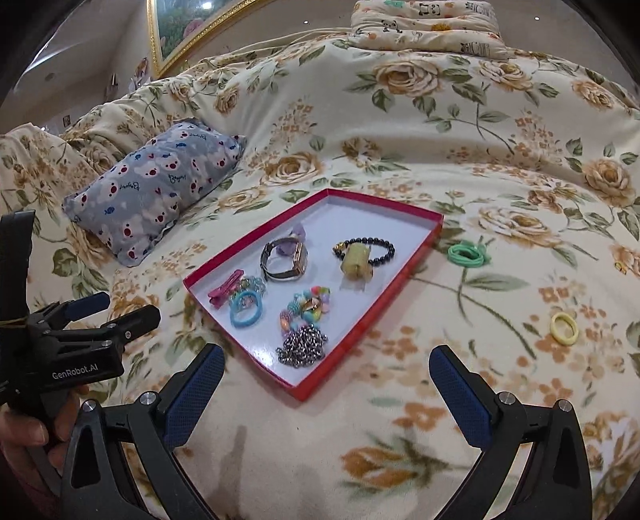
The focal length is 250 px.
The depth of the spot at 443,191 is 40.2 cm.
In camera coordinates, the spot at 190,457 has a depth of 12.2 cm.
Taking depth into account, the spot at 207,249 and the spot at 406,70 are 61.5 cm apart.
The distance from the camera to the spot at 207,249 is 42.3 cm.
